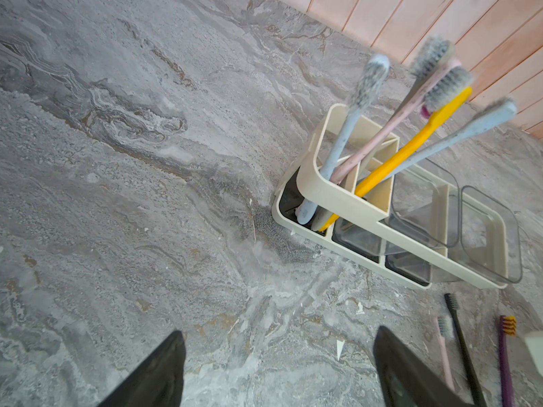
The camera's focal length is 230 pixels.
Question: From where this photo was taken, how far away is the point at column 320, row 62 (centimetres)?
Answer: Around 37.6 centimetres

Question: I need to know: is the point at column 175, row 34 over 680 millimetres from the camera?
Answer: No

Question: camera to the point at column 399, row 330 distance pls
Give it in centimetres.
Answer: Around 27.2 centimetres

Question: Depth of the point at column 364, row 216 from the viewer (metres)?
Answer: Around 0.186 metres

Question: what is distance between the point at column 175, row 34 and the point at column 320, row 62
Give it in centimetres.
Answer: Around 21.7 centimetres

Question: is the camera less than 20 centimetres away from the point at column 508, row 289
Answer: No

